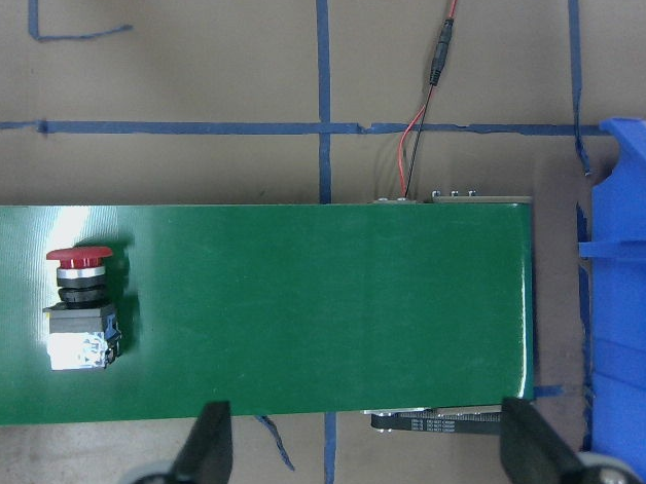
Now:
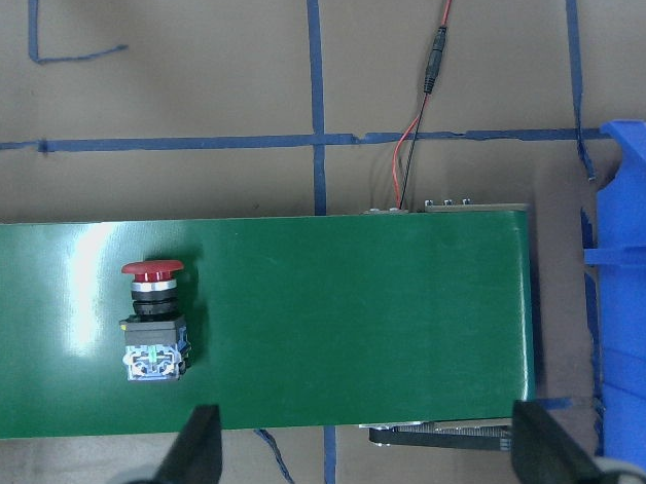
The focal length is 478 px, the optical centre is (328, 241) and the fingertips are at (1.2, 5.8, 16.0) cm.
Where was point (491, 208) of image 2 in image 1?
[496, 200]
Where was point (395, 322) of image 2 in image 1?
[397, 310]
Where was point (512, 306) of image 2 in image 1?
[512, 297]
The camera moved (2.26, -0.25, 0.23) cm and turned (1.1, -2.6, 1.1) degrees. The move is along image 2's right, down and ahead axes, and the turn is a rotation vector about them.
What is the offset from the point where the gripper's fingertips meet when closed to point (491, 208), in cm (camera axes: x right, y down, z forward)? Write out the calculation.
Same point in image 1: (496, 200)
Lens distortion: small
Corrected for the turn = (496, 200) rotated by (-1.1, 2.6, -1.1) degrees = (520, 205)
Disparity in x = 520 - 491 = 29 px
Pixels from centre = 520 - 328 = 192 px
Depth = (focal length * move right - pixels from centre * move ahead) / disparity = (478 * 2.26 - 192 * 0.23) / 29 = (1080.28 - 44.16) / 29 = 1036.12 / 29 = 35.7 cm
Right of the camera = (x - centre x) * depth / focal length = (491 - 328) * 35.7 / 478 = 12.2 cm
Down from the camera = (y - centre y) * depth / focal length = (208 - 241) * 35.7 / 478 = -2.5 cm
From the fingertips = (right, down, depth) - fingertips = (12.2, -2.5, 35.7) - (1.2, 5.8, 16.0) = (11.0, -8.3, 19.7) cm
Between the fingers? no
